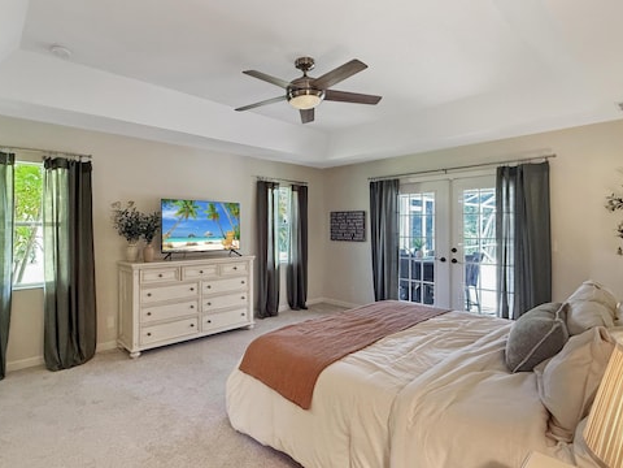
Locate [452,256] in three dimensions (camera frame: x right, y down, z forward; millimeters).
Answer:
(1847, 302, 5050)

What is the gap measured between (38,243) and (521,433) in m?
4.11

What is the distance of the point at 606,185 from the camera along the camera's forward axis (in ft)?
13.3

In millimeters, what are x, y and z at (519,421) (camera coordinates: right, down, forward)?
(774, 707, 1455)

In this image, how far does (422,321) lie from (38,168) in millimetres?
3882

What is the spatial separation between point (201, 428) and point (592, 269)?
4168 mm

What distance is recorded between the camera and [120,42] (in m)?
2.61

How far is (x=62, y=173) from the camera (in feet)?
11.1

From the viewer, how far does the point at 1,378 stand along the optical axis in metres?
2.95

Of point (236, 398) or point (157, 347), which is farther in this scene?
point (157, 347)

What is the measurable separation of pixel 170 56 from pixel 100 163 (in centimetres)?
161

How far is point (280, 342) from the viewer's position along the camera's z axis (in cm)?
227

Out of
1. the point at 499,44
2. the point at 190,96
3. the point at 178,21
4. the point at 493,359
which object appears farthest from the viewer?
the point at 190,96

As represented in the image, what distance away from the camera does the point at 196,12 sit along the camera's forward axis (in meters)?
2.31

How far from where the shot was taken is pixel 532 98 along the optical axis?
3838 mm

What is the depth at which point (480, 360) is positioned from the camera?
1.99 meters

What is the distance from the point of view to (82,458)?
79.7 inches

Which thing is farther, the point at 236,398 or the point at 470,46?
the point at 470,46

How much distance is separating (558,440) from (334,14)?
2.55 metres

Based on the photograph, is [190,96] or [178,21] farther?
[190,96]

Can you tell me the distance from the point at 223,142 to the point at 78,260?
2.10m

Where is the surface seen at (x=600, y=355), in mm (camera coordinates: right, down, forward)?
(1012, 430, 1402)

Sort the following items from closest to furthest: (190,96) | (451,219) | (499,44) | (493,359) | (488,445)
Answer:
(488,445), (493,359), (499,44), (190,96), (451,219)
